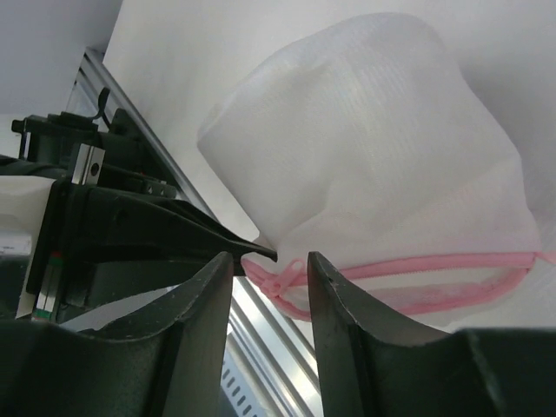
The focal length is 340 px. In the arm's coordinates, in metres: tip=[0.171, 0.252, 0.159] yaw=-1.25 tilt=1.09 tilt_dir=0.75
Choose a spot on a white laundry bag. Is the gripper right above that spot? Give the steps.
White laundry bag: pixel (356, 147)
Spot straight below the gripper: (390, 247)
Offset right in the image ≈ 0.026 m (as if seen from straight overhead; perspective puts the point's pixel left of the landing spot)
Offset up in the image ≈ 0.053 m
Image right, in the arm's axes = (cos(yaw), sin(yaw)) = (cos(-1.25), sin(-1.25)) = (0.315, -0.949)
Image up, in the arm's axes = (-sin(yaw), cos(yaw)) = (0.949, 0.315)
Move = offset right × image right + offset up × image up = 0.026 × (0.315, -0.949) + 0.053 × (0.949, 0.315) = (0.058, -0.008) m
Goal = tip + move = (0.171, 0.252) + (0.058, -0.008) = (0.229, 0.244) m
Distance to move = √(0.058² + (-0.008)²) = 0.059 m
Lined up (within 0.02 m)? 0.059 ≥ 0.02, so no
